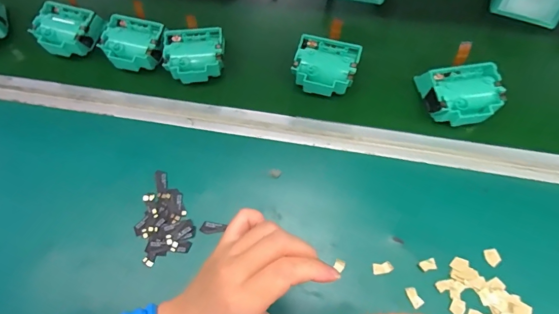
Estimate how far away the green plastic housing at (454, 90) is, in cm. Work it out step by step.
Endpoints: (416, 89), (506, 89)
Physical size ~ 10.5 cm
Size in pixels = 506 - 416 = 90 px
Focal length ~ 370 px
Distance from the camera = focal length * physical size / size in pixels = 370 * 10.5 / 90 = 43.2 cm
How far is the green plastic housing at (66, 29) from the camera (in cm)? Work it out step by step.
Endpoints: (32, 22), (99, 38)
Physical size ~ 9.6 cm
Size in pixels = sqrt((99 - 32)**2 + (38 - 22)**2) = 69 px
Distance from the camera = focal length * physical size / size in pixels = 370 * 9.6 / 69 = 51.5 cm
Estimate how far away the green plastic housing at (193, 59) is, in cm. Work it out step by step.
Endpoints: (162, 54), (223, 54)
Physical size ~ 8.0 cm
Size in pixels = 223 - 162 = 61 px
Distance from the camera = focal length * physical size / size in pixels = 370 * 8.0 / 61 = 48.5 cm
